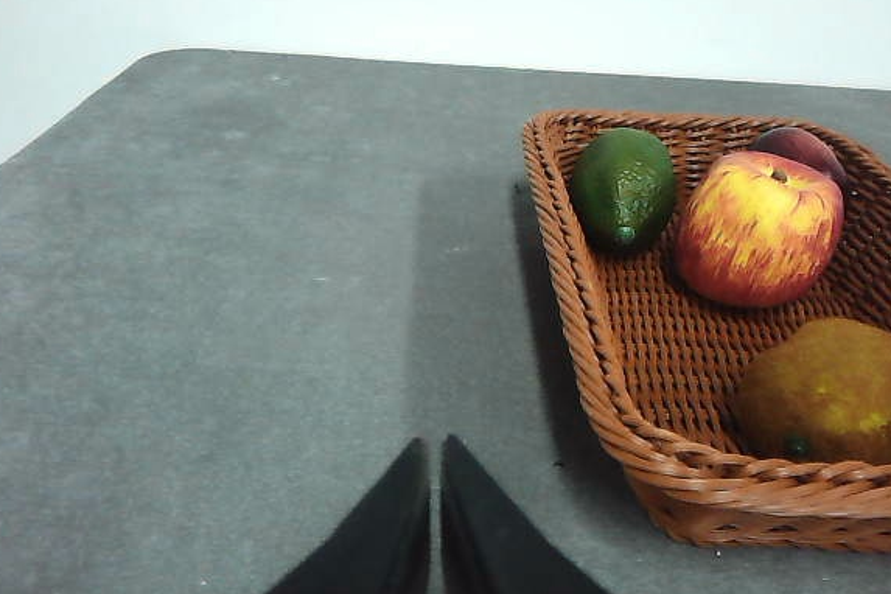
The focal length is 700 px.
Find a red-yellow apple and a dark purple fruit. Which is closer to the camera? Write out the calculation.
Red-yellow apple: pixel (759, 224), depth: about 31.1 cm
Dark purple fruit: pixel (801, 148), depth: about 36.7 cm
Comparison: 31.1 < 36.7
Closer to the camera: red-yellow apple
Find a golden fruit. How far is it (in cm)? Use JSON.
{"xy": [829, 387], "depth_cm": 24.0}
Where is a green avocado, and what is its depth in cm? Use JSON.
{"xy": [624, 187], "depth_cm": 35.8}
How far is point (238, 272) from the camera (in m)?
0.368
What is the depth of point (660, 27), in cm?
68.1
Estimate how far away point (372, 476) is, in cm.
26.2
